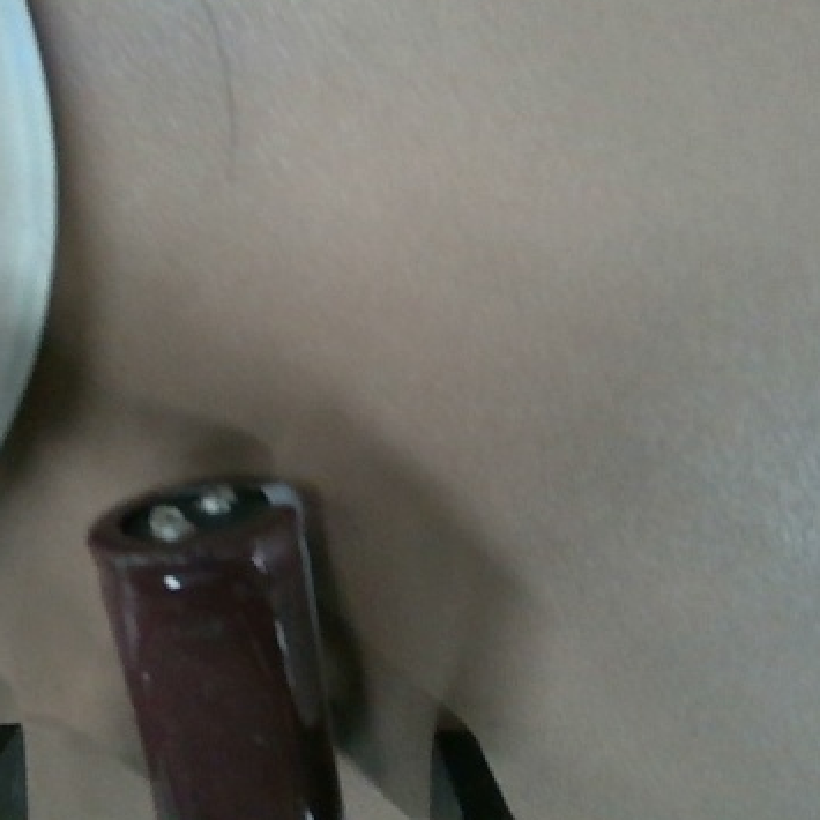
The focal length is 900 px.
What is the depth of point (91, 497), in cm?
14.1
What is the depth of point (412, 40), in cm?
11.7
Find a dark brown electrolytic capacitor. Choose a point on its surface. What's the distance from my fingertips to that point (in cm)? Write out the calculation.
Where the fingertips would meet: at (223, 794), depth ≈ 16.4 cm
Dark brown electrolytic capacitor: at (204, 562), depth ≈ 11.2 cm
Ahead = object depth − fingertip depth = 11.2 − 16.4 = -5.2 cm
Right of the fingertips ≈ 0.1 cm
Down from the fingertips ≈ -4.9 cm
Distance = √(ahead² + right² + down²) = √((-5.2)² + 0.1² + (-4.9)²) = 7.1 cm
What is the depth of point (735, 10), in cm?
11.2
